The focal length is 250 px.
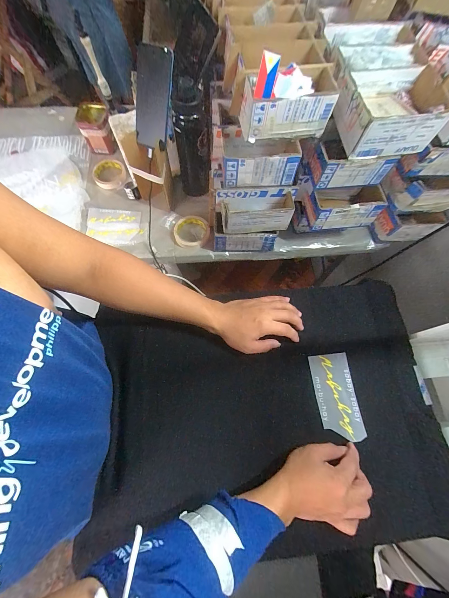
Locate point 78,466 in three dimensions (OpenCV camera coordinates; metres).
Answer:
(-0.157, 0.180, 0.267)

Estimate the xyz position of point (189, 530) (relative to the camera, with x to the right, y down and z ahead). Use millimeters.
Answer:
(-38, 254, 273)

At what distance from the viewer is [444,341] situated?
581 millimetres

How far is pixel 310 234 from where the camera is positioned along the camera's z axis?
2.295 ft

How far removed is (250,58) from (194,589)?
30.13 inches

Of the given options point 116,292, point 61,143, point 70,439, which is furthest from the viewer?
point 61,143

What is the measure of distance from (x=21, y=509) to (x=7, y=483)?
0.080ft

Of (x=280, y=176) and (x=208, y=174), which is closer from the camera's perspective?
(x=280, y=176)

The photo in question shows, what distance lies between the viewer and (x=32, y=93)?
6.268 feet

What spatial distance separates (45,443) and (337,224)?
0.66 meters

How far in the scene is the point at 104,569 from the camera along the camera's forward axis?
0.771 ft

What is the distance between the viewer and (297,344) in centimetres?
45.3

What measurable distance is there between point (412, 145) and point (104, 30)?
1.41m

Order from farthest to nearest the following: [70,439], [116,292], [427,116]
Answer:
1. [427,116]
2. [116,292]
3. [70,439]

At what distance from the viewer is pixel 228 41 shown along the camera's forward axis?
0.49m

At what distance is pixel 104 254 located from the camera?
0.35 metres

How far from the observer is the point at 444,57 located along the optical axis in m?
0.47

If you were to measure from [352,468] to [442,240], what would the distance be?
23.81 inches

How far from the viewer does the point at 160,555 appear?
24.2 cm

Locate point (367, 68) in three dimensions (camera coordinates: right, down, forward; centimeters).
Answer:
(26.0, -42.1, 45.4)

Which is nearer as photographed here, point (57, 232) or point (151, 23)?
point (57, 232)

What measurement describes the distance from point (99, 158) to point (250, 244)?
1.907 feet

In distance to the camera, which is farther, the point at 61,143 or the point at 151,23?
the point at 151,23
